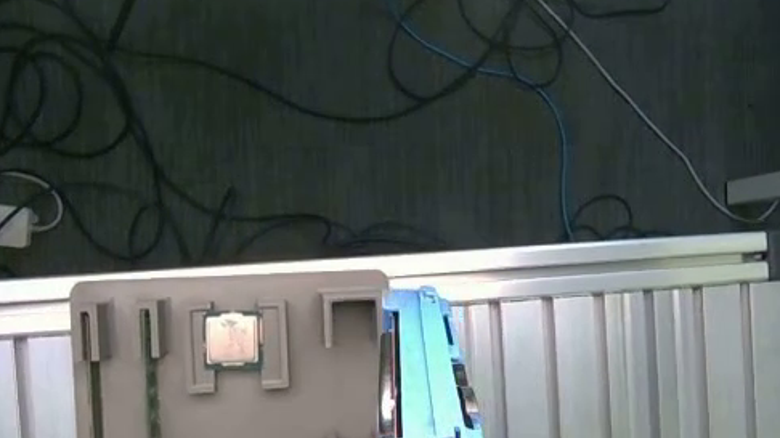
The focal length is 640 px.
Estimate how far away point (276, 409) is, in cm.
42.2
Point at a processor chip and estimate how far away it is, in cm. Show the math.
Pixel: (231, 331)
Opposite edges: (204, 339), (259, 339)
Apparent size = 259 - 204 = 55 px
Real size: about 3.5 cm
Distance from the camera = focal length * real size / apparent size = 640 * 3.5 / 55 = 40.7 cm
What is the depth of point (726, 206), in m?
1.384
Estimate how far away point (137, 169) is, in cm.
120.6
